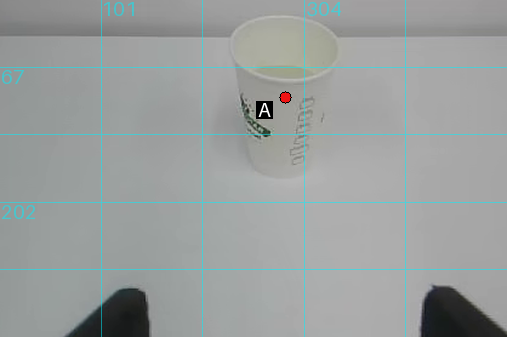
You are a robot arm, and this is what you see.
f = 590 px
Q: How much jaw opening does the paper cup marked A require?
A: 0.071 meters
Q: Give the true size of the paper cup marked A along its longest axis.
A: 0.129 meters
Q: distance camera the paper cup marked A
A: 0.436 meters
